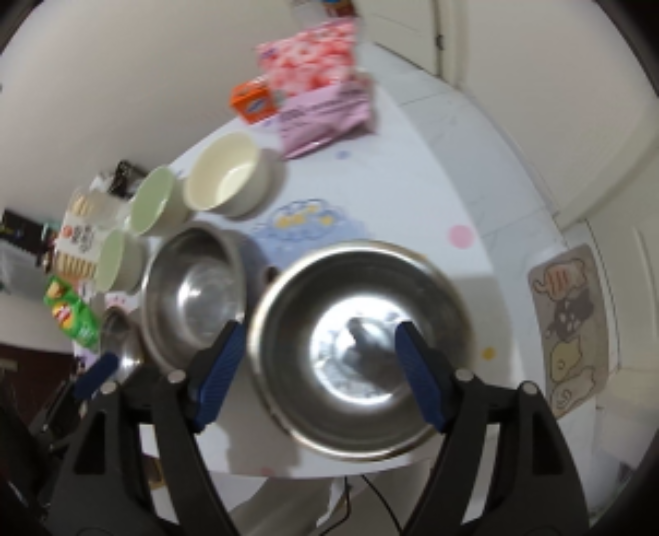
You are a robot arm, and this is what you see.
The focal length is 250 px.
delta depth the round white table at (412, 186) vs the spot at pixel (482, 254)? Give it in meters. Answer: ~0.040 meters
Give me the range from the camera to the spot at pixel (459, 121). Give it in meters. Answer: ~0.968 meters
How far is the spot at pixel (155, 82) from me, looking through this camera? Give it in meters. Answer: ~0.616 meters
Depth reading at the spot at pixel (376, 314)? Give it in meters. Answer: ~0.233 meters
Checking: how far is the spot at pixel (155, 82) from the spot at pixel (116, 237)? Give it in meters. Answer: ~0.706 meters
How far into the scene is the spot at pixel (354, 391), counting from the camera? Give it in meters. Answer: ~0.221 meters
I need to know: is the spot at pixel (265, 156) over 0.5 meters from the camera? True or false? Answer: false
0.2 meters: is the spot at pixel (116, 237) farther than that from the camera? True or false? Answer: true
